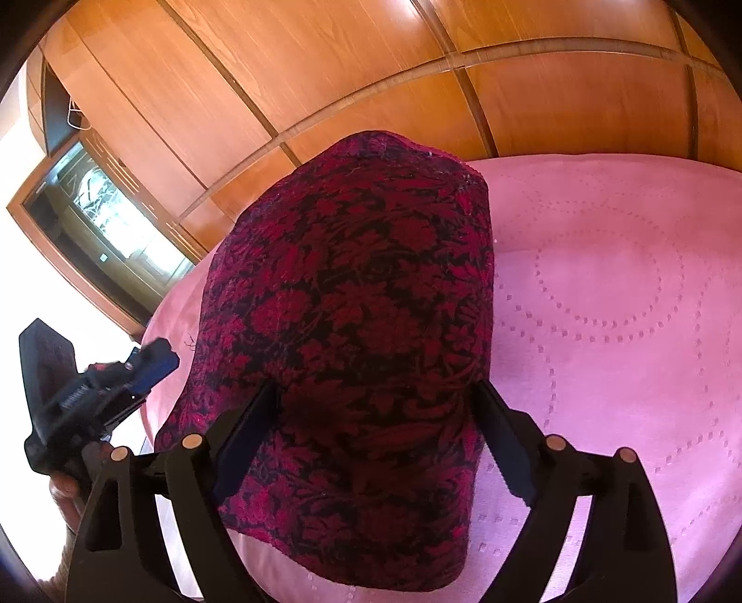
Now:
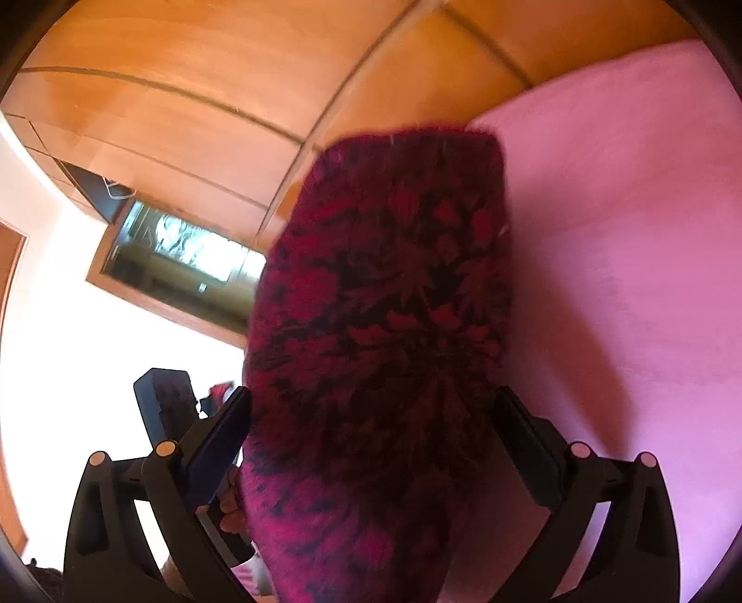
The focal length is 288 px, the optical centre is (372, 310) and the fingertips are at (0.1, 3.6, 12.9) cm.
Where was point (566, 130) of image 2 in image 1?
[523, 192]
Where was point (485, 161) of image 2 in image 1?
[482, 194]
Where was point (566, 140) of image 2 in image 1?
[521, 199]
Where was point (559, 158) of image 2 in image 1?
[514, 209]
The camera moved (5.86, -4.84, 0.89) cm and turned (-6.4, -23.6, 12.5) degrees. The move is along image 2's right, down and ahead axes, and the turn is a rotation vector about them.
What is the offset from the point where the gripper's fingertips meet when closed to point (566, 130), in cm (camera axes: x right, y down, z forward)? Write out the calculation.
In image 1: (523, 192)
Lens distortion: too large to triangulate
Estimated depth ≈ 14.0 cm
Right of the camera ≈ 14.1 cm
Down from the camera ≈ -13.0 cm
From the fingertips = (right, down, depth) - fingertips = (14.1, -13.0, 14.0) - (0.1, 3.6, 12.9) = (14.0, -16.6, 1.1) cm
Would the fingertips close on that exact spot? no
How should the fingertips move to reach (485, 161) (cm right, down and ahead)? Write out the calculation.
In image 1: (482, 194)
Lens distortion: large, but it has little effect on this depth
Corrected for the turn = (482, 194) rotated by (6.4, 23.6, -12.5) degrees = (622, 67)
Shift in x = 622 - 485 = 137 px
Pixels from centre = 622 - 372 = 250 px
Depth = (focal length · move right - pixels from centre · move ahead) / shift = (288 · 5.86 - 250 · 0.89) / 137 = (1687.68 - 222.5) / 137 = 1465.18 / 137 = 10.7 cm
Right of the camera ≈ 5.0 cm
Down from the camera ≈ -6.6 cm
From the fingertips = (right, down, depth) - fingertips = (5.0, -6.6, 10.7) - (0.1, 3.6, 12.9) = (4.9, -10.2, -2.2) cm
Would the fingertips close on that exact spot? no
